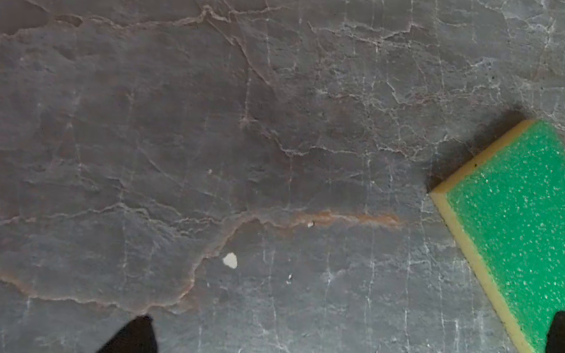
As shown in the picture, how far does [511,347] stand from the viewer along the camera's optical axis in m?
0.22

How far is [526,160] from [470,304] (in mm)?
73

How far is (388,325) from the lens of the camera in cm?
21.4

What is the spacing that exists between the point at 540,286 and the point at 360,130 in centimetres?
11.0

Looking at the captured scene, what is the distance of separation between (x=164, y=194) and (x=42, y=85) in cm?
6.9

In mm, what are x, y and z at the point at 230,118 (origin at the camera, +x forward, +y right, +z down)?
(209, -23, -27)

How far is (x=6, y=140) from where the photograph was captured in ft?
0.66

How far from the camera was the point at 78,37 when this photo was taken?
204mm

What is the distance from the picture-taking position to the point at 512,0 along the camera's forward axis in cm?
22.1

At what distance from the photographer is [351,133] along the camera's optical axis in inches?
8.41

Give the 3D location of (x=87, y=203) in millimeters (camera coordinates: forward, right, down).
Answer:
(204, -80, 8)

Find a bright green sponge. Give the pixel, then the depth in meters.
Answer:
(545, 237), 0.199 meters

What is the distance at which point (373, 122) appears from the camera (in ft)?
0.70

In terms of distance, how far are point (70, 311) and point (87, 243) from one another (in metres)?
0.03

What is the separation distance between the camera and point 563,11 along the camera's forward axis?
0.734 feet
